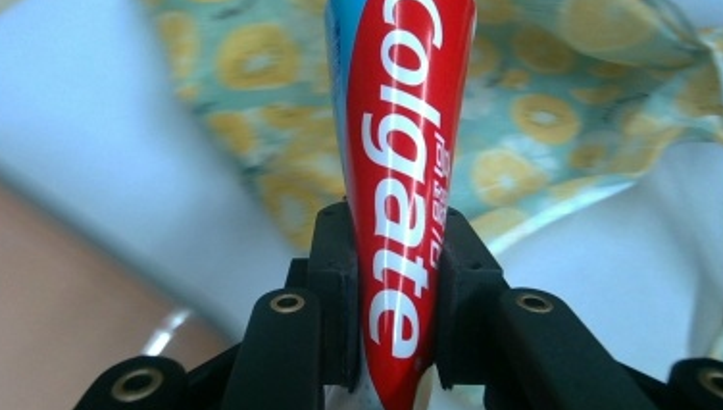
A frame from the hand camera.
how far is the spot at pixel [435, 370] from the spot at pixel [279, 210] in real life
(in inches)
6.6
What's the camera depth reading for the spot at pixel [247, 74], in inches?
9.3
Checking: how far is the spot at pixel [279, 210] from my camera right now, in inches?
9.3
